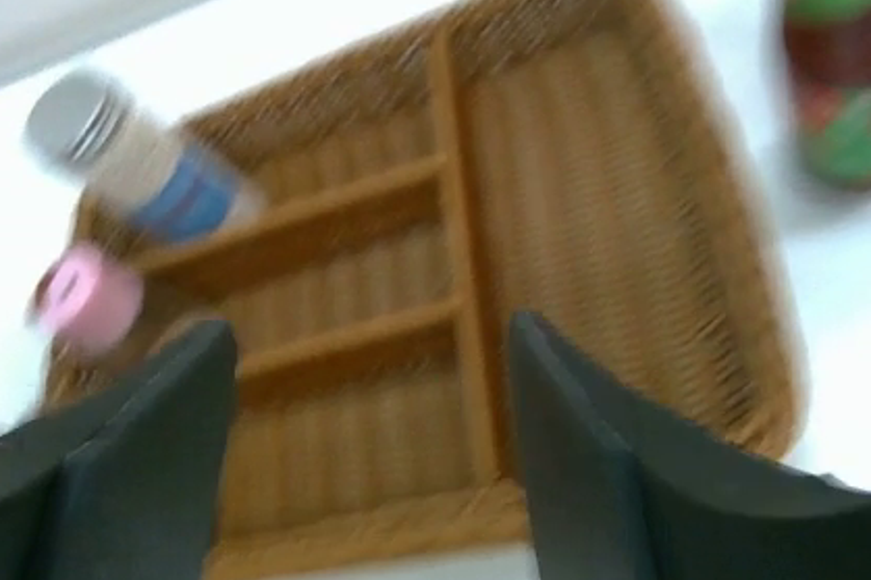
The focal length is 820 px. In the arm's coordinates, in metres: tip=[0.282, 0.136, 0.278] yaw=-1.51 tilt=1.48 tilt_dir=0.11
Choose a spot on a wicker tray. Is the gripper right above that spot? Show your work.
Wicker tray: pixel (510, 152)
Spot straight below the gripper: (681, 578)
Error right in the image ≈ -0.047 m
Error up in the image ≈ 0.231 m
Image right, in the arm's axes = (cos(yaw), sin(yaw)) = (cos(-1.51), sin(-1.51)) = (0.061, -0.998)
Image up, in the arm's axes = (-sin(yaw), cos(yaw)) = (0.998, 0.061)
Move = error right × image right + error up × image up = -0.047 × (0.061, -0.998) + 0.231 × (0.998, 0.061) = (0.228, 0.061) m
Goal = tip + move = (0.282, 0.136) + (0.228, 0.061) = (0.510, 0.197) m
Length of the move = √(0.228² + 0.061²) = 0.236 m
Lined up (within 0.02 m)? 0.236 ≥ 0.02, so no
